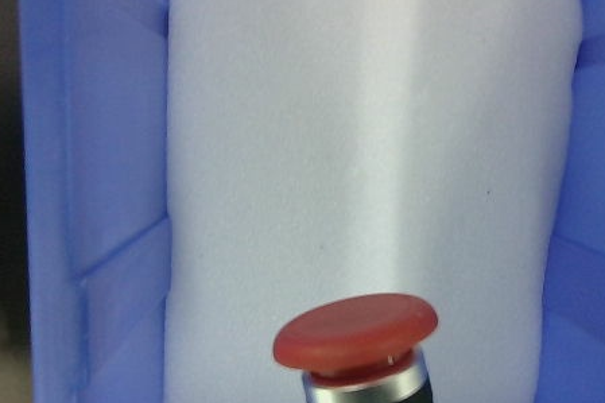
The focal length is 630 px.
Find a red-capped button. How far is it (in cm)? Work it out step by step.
Position in the image: (346, 336)
Endpoints: (274, 356), (433, 312)
Size in the image = √((433 − 274)² + (356 − 312)²) = 165 px
Actual size ≈ 3.8 cm
Depth = focal length × actual size / size in the image = 630 × 3.8 / 165 = 14.5 cm
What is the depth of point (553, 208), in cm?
28.4
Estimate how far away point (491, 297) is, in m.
0.289
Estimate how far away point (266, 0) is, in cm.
25.5
